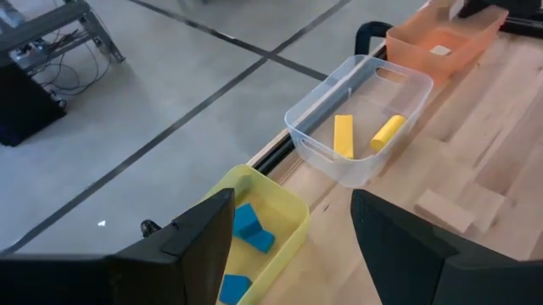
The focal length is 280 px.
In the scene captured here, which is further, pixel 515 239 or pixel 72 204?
pixel 72 204

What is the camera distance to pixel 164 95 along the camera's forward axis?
82.10 inches

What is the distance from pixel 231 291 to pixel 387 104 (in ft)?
1.28

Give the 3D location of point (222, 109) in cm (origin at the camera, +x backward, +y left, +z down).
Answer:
(-185.7, 34.2, -30.6)

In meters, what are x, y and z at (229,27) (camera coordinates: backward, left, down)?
(-2.592, 0.415, -1.208)

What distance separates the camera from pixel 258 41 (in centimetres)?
234.2

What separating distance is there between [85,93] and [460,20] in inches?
103.52

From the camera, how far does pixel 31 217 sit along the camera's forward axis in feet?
5.11

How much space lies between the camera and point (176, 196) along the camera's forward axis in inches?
58.12

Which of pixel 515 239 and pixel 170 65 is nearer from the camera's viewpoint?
pixel 515 239

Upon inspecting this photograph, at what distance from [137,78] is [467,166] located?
248.0cm

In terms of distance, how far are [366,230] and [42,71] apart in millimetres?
3264

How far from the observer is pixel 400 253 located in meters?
0.07

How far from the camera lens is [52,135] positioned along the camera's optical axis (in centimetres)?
200.6

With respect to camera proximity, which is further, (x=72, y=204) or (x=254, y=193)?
(x=72, y=204)

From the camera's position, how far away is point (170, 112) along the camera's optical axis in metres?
1.94

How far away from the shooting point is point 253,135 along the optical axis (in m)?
1.66
